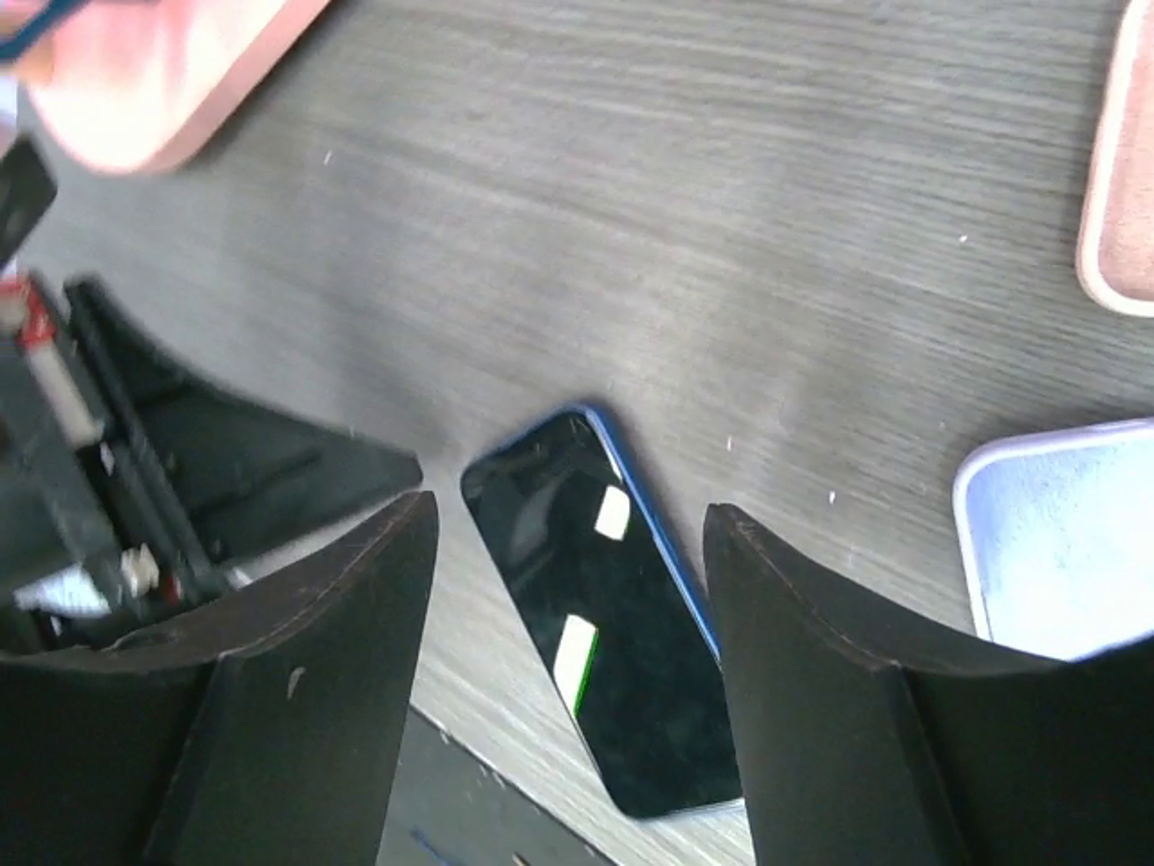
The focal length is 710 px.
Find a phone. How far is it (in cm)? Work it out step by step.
Location: (606, 596)
Edges: (525, 432), (710, 805)
Size in the image = √((710 - 525)² + (805 - 432)²) = 416 px
Actual size ≈ 14.3 cm
Depth = focal length · actual size / size in the image = 710 · 14.3 / 416 = 24.4 cm
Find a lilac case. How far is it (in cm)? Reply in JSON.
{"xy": [1052, 506], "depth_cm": 17.6}
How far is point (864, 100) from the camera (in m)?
0.19
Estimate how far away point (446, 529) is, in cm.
29.1
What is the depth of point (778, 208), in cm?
20.3
